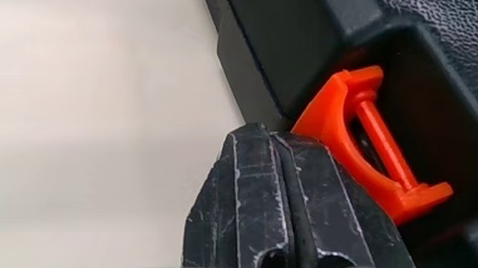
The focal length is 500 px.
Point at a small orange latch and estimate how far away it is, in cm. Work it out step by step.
Position in the image: (374, 143)
Edge pixels: (321, 86), (447, 199)
Size in the image = sqrt((447 - 321)**2 + (199 - 86)**2) = 169 px
Real size ~ 3.4 cm
Distance from the camera = focal length * real size / size in the image = 500 * 3.4 / 169 = 10.1 cm
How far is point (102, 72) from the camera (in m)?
0.163
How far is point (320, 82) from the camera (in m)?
0.110
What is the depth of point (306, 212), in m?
0.071
